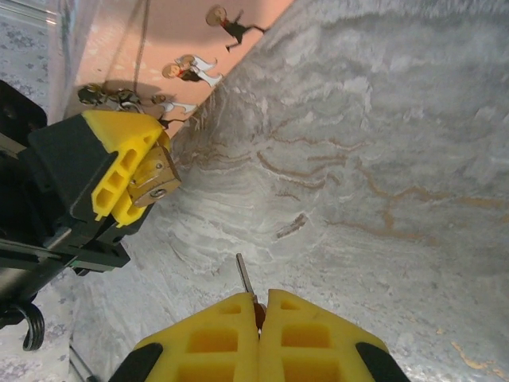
Input: Report the depth value at the small brass padlock.
Output: 6.8 inches
Input: How broad is the small brass padlock?
Output: 1.2 inches
